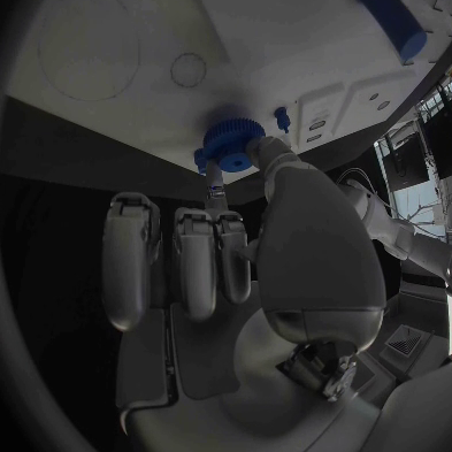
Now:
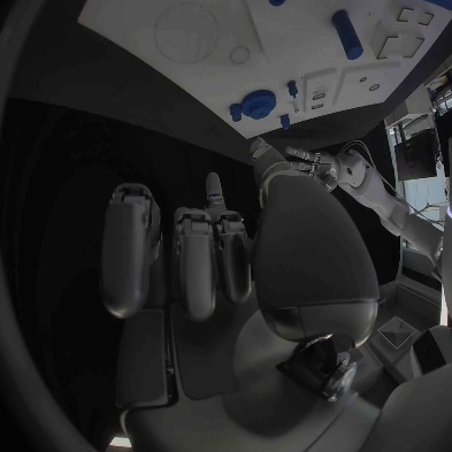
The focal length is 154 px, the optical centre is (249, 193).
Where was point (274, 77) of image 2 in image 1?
[252, 104]
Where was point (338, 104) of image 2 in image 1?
[339, 130]
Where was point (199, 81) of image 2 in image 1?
[135, 124]
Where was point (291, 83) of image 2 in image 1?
[280, 111]
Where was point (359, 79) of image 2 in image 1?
[369, 97]
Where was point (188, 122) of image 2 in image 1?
[143, 177]
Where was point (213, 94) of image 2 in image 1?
[163, 141]
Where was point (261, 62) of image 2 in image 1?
[229, 81]
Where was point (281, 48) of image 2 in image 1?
[260, 46]
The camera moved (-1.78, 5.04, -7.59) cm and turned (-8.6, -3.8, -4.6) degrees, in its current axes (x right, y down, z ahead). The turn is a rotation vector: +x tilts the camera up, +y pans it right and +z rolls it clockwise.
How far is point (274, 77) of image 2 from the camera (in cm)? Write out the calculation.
In image 1: (252, 104)
Lens distortion: too large to triangulate
Estimated depth ≈ 19.8 cm
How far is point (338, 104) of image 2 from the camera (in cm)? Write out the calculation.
In image 1: (339, 130)
Lens distortion: too large to triangulate
Estimated depth ≈ 28.6 cm
